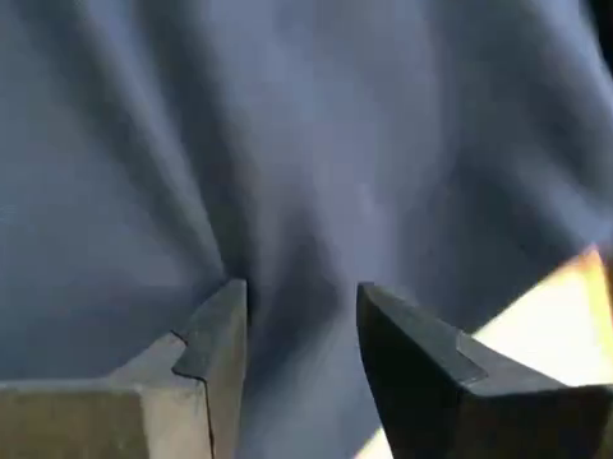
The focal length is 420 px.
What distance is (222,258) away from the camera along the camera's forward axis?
0.361ft

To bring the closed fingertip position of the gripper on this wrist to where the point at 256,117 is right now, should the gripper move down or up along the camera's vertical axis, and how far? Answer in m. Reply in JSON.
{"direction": "up", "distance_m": 0.047}

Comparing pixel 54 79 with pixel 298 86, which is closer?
pixel 54 79

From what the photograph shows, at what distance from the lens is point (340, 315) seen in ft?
0.402

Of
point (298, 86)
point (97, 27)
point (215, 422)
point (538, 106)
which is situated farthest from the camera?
point (538, 106)

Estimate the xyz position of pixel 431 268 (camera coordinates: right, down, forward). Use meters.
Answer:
(0.040, 0.013, 0.137)

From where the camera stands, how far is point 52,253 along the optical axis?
94 millimetres

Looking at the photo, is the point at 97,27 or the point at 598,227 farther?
the point at 598,227

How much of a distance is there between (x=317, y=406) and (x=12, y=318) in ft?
0.281

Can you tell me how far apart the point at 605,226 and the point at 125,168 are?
0.518 feet

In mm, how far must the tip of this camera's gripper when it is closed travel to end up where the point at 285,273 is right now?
11

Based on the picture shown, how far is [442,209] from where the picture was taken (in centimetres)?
13.8

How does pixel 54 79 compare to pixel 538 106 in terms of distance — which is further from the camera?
pixel 538 106

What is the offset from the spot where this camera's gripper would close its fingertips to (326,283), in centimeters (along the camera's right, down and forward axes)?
(0.4, -0.3, 1.0)

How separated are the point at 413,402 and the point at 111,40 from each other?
0.328 feet

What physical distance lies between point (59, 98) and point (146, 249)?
4.1 cm

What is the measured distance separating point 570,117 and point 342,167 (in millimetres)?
82

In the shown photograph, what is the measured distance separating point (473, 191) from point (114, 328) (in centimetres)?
11.7

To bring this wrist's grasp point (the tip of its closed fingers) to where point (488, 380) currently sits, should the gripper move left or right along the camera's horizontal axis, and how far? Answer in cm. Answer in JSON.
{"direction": "right", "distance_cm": 2.4}

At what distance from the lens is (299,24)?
0.360 feet

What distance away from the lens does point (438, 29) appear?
131 millimetres

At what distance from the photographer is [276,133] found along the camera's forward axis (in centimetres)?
10.9

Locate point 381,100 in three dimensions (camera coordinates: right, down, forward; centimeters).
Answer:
(2.2, -3.9, 12.5)

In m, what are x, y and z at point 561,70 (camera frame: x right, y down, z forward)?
(0.081, -0.051, 0.138)

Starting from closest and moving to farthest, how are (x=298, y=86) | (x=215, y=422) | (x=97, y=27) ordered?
(x=215, y=422) → (x=97, y=27) → (x=298, y=86)

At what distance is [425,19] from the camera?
12.7cm

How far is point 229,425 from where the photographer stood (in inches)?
3.11
